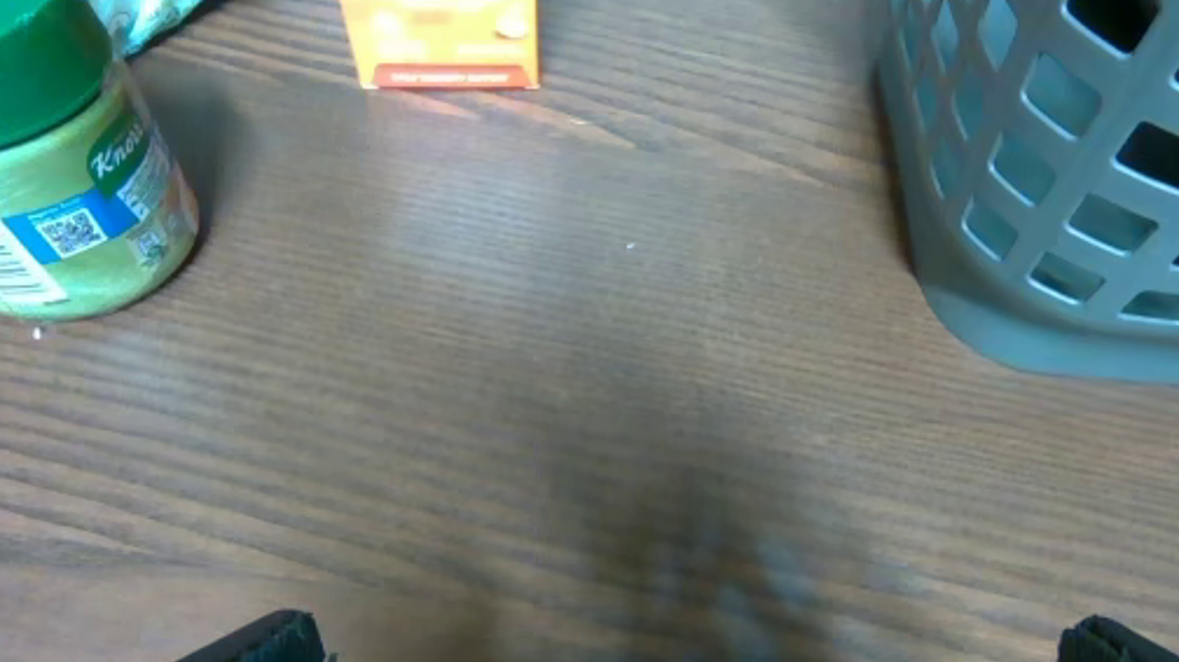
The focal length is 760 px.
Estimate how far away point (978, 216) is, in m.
0.237
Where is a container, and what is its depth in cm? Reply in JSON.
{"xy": [1133, 246], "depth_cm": 21.5}
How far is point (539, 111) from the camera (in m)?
0.295
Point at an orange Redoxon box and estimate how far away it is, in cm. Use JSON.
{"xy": [440, 19], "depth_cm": 27.0}
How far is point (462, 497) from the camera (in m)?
0.205
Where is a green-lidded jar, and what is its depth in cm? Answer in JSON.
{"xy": [66, 214], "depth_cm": 19.1}
